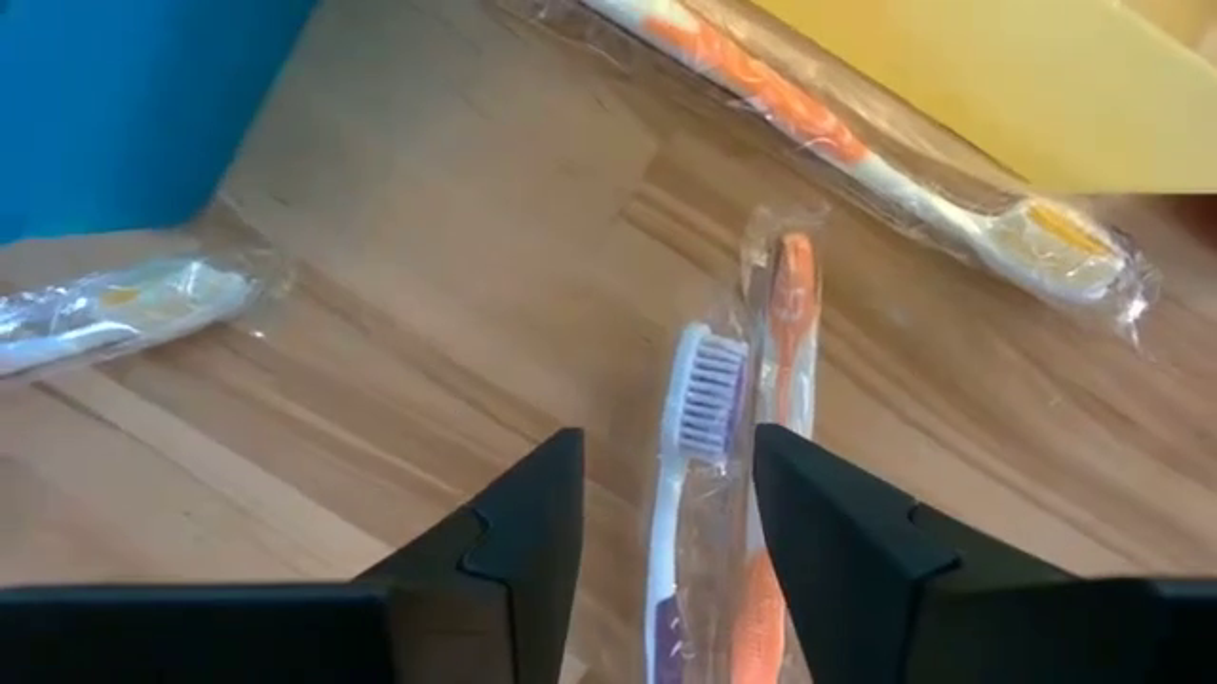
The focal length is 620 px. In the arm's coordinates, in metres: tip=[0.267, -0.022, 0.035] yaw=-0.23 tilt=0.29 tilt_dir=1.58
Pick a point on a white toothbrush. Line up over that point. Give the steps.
White toothbrush: pixel (712, 358)
Going straight down, the gripper lands at: (676, 403)
Error right in the picture ~ 0.009 m
Error up in the picture ~ 0.011 m
Picture right, in the arm's axes = (cos(yaw), sin(yaw)) = (cos(-0.23), sin(-0.23)) = (0.974, -0.228)
Picture up, in the arm's axes = (-sin(yaw), cos(yaw)) = (0.228, 0.974)
Move = error right * picture right + error up * picture up = 0.009 * (0.974, -0.228) + 0.011 * (0.228, 0.974) = (0.011, 0.009) m
Target = tip + move = (0.267, -0.022) + (0.011, 0.009) = (0.278, -0.013) m
Distance to move = sqrt(0.011**2 + 0.009**2) = 0.014 m
Lined up to begin with (within 0.02 m)? 0.014 < 0.02, so yes
